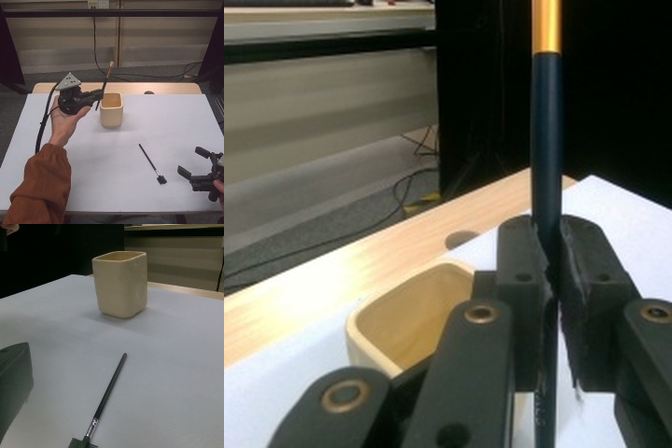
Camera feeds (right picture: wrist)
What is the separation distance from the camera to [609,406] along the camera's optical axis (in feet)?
0.932

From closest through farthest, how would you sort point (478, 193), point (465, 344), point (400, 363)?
point (465, 344), point (400, 363), point (478, 193)

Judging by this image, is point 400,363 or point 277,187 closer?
point 400,363

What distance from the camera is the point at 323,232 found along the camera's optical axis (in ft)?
5.289

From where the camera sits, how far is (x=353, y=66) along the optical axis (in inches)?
57.61

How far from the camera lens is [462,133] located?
4.699ft

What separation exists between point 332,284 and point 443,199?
113.5cm

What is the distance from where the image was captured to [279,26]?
47.64 inches

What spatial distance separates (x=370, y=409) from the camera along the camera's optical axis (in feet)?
0.182

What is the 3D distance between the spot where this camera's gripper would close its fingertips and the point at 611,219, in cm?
42.4

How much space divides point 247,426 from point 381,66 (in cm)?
144.8

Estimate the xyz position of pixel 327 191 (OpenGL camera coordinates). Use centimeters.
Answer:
(-49.8, 13.8, -179.4)

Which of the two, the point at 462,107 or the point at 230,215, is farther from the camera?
the point at 230,215

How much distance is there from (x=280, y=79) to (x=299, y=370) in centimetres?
122.2

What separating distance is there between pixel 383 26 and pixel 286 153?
53.2cm

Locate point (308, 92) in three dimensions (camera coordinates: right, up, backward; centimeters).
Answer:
(-44.9, 43.3, -140.2)

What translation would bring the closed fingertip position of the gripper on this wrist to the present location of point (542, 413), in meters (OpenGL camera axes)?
(-0.004, -0.039, 0.014)

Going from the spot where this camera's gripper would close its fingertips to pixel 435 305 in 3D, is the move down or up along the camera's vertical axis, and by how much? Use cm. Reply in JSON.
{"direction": "down", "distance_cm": 4.5}

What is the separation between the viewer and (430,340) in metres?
0.270

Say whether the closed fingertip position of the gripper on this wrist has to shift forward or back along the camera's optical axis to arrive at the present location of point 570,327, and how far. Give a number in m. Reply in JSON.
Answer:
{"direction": "back", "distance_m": 0.027}

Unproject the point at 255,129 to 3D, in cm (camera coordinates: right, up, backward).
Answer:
(-59.0, 29.3, -134.5)

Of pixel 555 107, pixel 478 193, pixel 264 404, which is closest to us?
pixel 555 107

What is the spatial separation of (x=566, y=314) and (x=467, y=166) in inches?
55.08

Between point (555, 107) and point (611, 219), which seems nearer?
point (555, 107)

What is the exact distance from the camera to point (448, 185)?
153.5 centimetres

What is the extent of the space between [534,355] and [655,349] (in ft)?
0.078

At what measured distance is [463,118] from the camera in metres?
1.404
